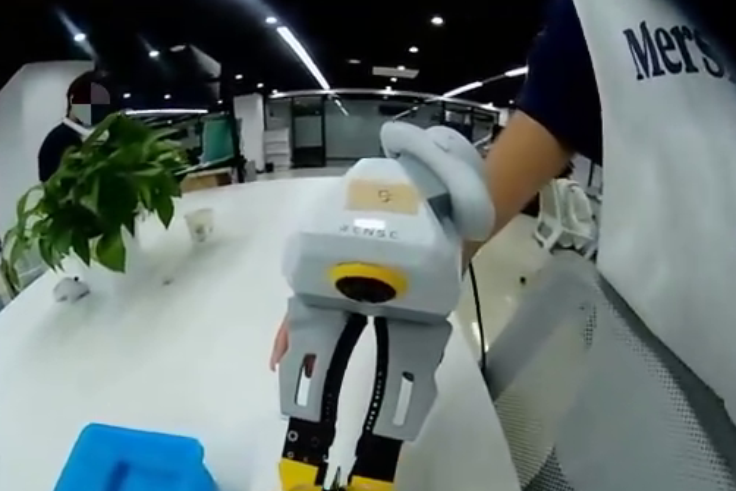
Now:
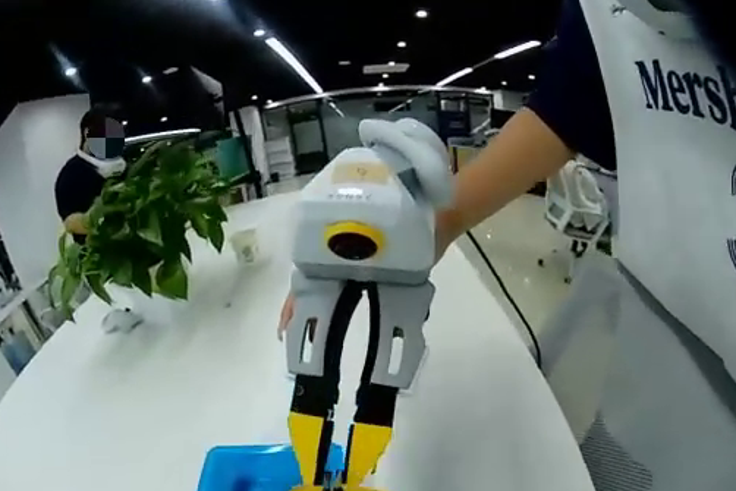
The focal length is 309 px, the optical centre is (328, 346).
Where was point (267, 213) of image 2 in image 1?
[234, 196]
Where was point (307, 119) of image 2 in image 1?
[310, 114]
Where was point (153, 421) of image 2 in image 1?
[67, 392]
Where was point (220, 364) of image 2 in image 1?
[140, 341]
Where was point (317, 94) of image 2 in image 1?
[323, 90]
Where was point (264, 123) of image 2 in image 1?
[266, 113]
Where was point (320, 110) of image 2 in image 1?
[324, 106]
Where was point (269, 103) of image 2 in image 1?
[274, 93]
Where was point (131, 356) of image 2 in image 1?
[69, 326]
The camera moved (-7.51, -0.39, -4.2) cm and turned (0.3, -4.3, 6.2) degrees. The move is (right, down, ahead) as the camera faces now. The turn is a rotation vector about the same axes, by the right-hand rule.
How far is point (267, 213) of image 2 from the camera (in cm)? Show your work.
Match in image 1: (234, 196)
Lens distortion: too large to triangulate
Depth ≈ 117.6 cm
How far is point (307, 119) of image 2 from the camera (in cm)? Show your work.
Match in image 1: (310, 114)
Lens distortion: too large to triangulate
Depth ≈ 484.9 cm
